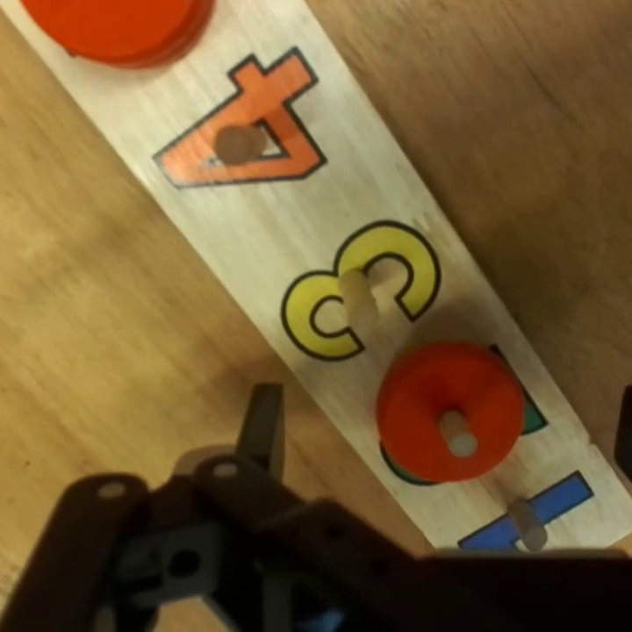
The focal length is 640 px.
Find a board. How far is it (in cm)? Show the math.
Position in the image: (316, 211)
Edges: (250, 317), (420, 180)
Size in the image = √((420 − 250)² + (317 − 180)²) = 218 px
True size ≈ 5.7 cm
Depth = focal length × true size ÷ size in the image = 640 × 5.7 ÷ 218 = 16.7 cm
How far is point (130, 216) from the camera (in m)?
0.163
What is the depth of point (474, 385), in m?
0.158
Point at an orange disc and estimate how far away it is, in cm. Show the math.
Position in the image: (448, 378)
Edges: (377, 412), (523, 412)
Size in the image = 523 − 377 = 146 px
True size ≈ 3.7 cm
Depth = focal length × true size ÷ size in the image = 640 × 3.7 ÷ 146 = 16.2 cm
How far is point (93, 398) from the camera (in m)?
0.178
